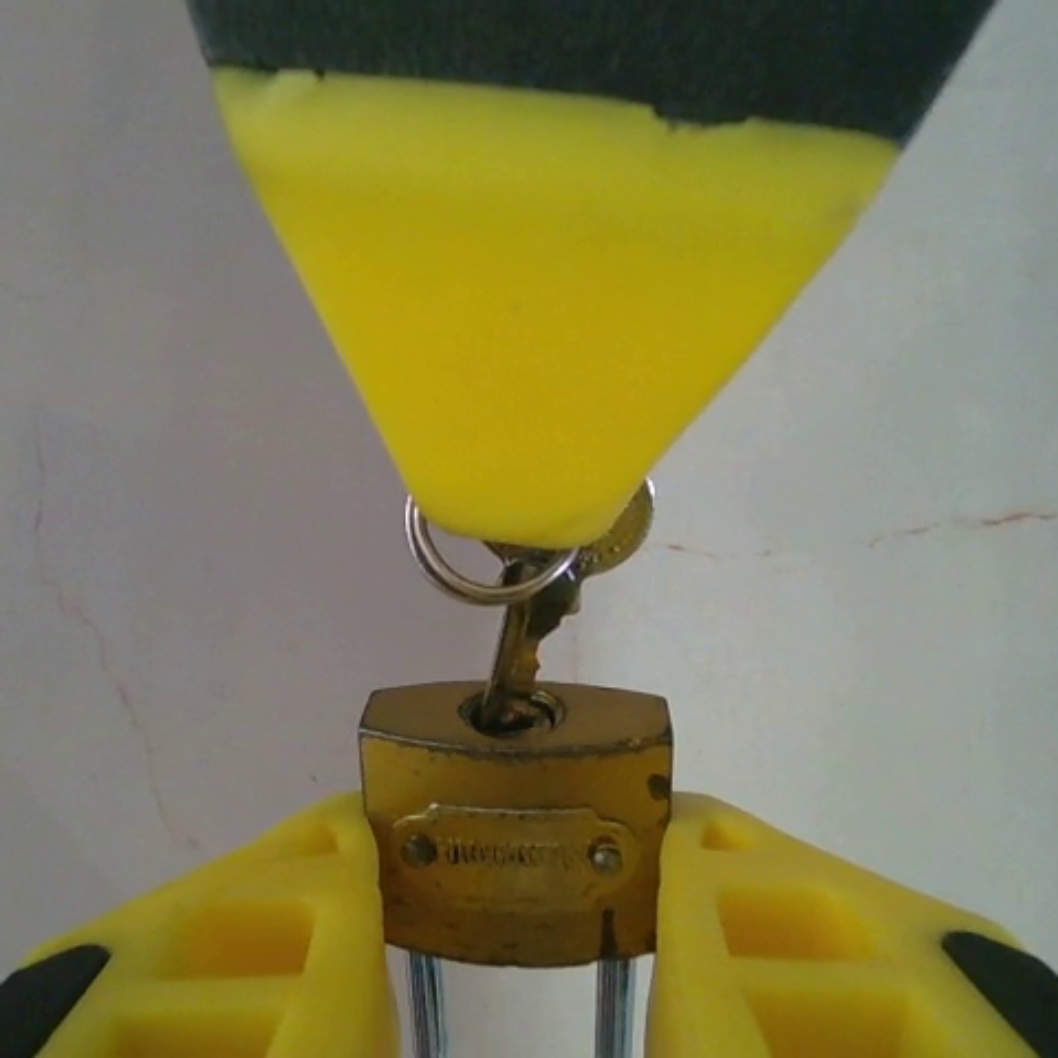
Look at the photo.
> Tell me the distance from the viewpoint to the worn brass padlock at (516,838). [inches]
roughly 3.1 inches
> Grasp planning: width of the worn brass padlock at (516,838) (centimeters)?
roughly 2.8 centimeters
